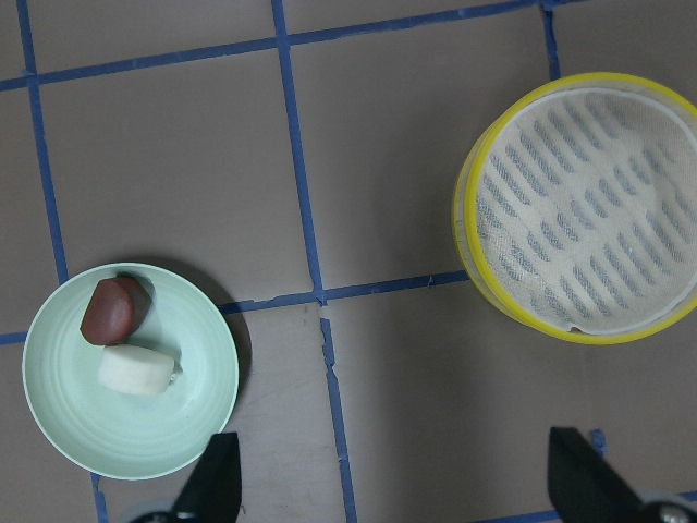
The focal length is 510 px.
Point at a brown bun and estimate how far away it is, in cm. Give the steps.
Pixel: (109, 309)
Edge pixels: (99, 345), (132, 278)
Apparent size = √((132 - 99)² + (345 - 278)²) = 75 px
Actual size ≈ 6.6 cm
Depth = focal length · actual size / apparent size = 510 · 6.6 / 75 = 44.9 cm
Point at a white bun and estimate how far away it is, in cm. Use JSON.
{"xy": [136, 368], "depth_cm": 46.2}
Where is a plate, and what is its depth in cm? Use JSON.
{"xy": [130, 430], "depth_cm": 49.6}
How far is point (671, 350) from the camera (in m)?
0.486
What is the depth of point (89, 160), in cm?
47.9
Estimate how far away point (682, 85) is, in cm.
45.6
